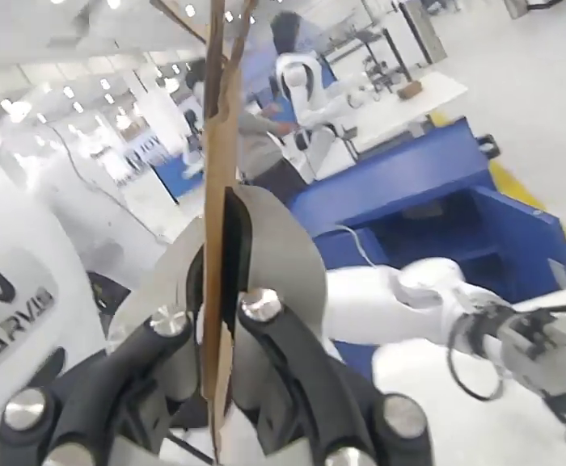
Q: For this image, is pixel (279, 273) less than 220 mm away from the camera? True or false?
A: true
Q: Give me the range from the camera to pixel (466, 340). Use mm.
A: 486 mm
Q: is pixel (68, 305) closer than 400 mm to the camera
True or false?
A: true
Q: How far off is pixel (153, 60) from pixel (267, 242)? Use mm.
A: 6876 mm
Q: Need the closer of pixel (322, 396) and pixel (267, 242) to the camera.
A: pixel (322, 396)
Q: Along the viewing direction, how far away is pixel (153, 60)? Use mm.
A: 6014 mm
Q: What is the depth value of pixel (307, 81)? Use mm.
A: 2471 mm
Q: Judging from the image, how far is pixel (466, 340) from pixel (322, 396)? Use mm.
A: 469 mm
